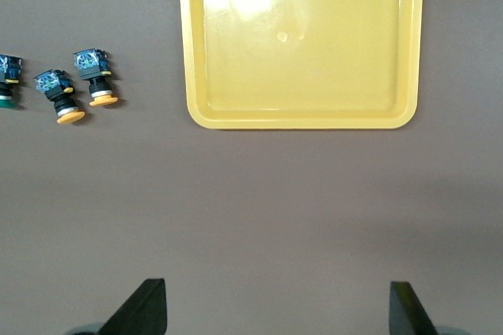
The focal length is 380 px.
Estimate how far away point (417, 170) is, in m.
0.594
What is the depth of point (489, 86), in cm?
56.5
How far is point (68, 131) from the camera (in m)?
0.601
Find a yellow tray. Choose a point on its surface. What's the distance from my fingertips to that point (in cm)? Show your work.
Where the fingertips would meet: pixel (281, 290), depth ~ 16.4 cm
Yellow tray: pixel (300, 120), depth ~ 57.0 cm
Ahead = object depth - fingertip depth = 57.0 - 16.4 = 40.6 cm
Right of the fingertips ~ 0.2 cm
Down from the fingertips ~ -10.5 cm
Distance = sqrt(ahead**2 + right**2 + down**2) = sqrt(40.6**2 + 0.2**2 + (-10.5)**2) = 41.9 cm
